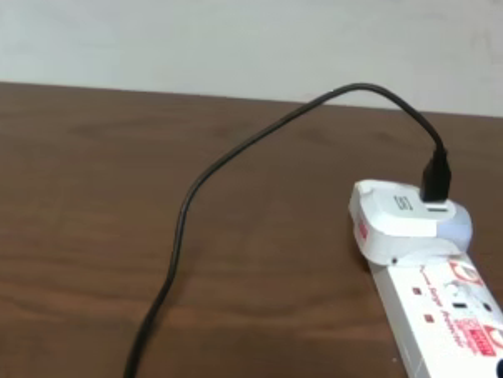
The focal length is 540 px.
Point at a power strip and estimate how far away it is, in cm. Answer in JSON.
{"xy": [450, 325], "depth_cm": 29.6}
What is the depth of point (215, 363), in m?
0.298
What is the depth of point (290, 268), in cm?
36.9
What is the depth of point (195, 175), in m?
0.467
